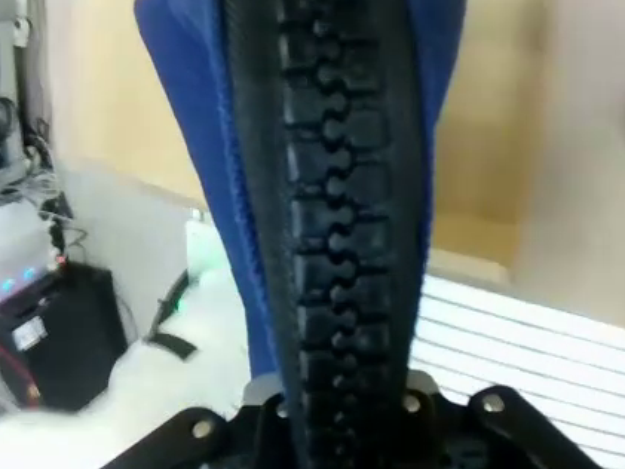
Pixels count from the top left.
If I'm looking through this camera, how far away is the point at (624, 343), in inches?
about 19.7 in
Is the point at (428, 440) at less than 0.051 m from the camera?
nope
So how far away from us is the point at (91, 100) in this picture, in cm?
about 43.0 cm
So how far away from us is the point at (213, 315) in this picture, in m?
about 0.551 m
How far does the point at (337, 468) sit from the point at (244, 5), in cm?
about 7.5 cm
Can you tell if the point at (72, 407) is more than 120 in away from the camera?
nope
